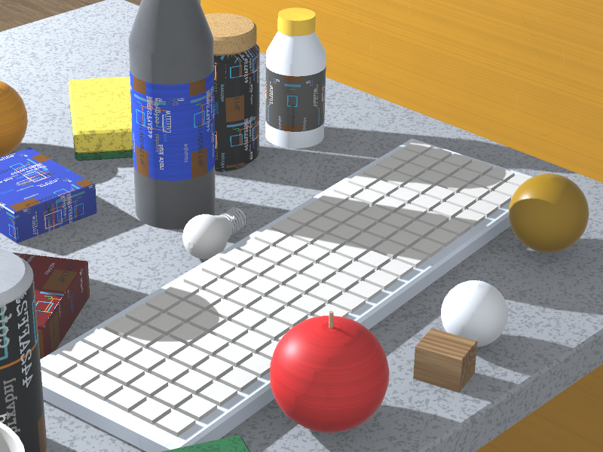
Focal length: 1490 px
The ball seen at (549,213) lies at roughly 104 centimetres from the camera.
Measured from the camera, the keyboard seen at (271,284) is 100 centimetres away.
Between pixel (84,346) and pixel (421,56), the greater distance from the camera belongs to pixel (421,56).
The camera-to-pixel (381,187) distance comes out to 113 centimetres.
